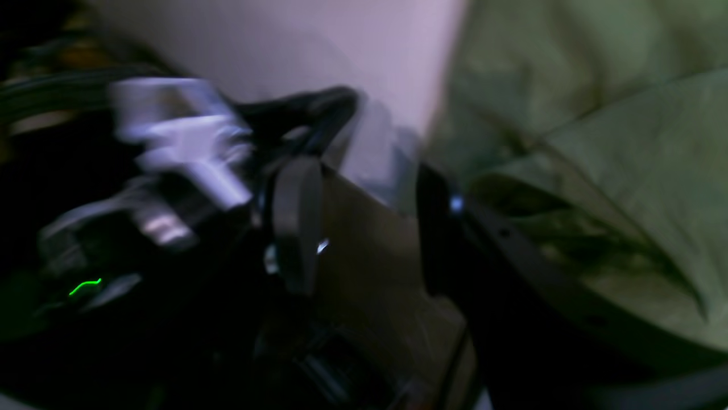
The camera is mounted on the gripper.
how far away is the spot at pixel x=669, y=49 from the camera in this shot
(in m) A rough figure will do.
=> Approximately 0.13 m.
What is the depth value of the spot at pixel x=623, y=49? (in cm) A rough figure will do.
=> That's 14 cm.
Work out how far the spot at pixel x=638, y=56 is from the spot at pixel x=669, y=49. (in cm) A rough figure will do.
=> approx 1 cm
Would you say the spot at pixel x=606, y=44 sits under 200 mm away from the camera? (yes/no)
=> yes
